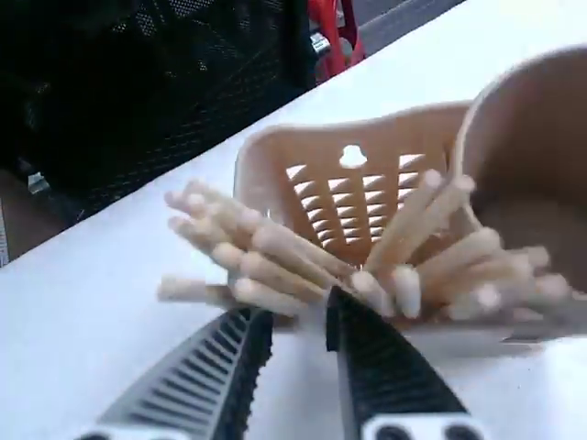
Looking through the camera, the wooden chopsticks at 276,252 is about 0.13m away.
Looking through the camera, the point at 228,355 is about 0.10m away.
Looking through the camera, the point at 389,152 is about 0.18m away.
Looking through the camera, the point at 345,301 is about 0.13m away.
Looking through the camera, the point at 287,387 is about 0.26m away.
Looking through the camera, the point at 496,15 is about 0.42m away.
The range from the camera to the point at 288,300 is 0.13m.
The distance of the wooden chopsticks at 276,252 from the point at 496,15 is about 0.42m.
